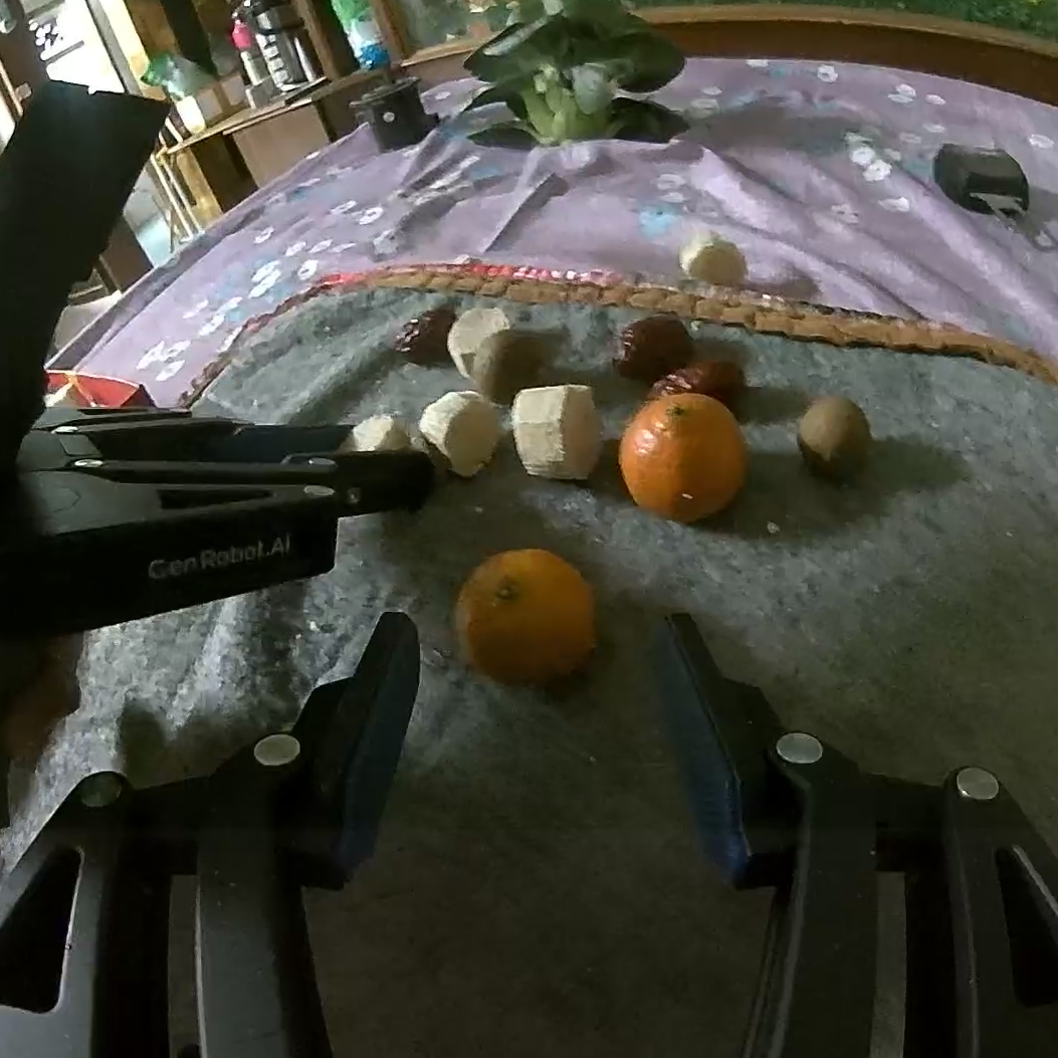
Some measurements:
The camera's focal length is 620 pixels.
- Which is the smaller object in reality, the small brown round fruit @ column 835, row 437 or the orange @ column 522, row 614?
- The small brown round fruit.
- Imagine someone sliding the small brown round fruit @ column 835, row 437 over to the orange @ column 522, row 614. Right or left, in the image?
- Left.
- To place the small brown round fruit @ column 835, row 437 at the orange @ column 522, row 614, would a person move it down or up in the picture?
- Down.
